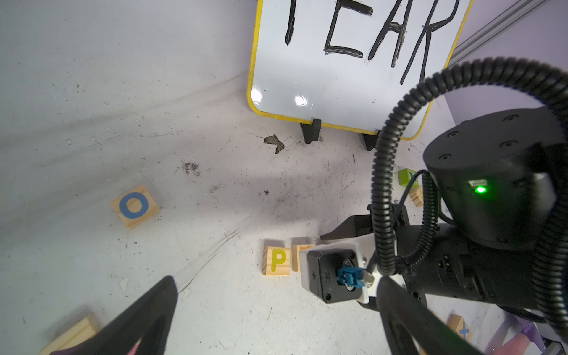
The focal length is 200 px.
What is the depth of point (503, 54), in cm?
52.7
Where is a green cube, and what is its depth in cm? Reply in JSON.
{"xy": [403, 176], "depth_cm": 38.8}
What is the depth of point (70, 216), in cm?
18.4
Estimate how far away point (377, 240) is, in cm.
11.6
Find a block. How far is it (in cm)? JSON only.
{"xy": [135, 206], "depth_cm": 19.5}
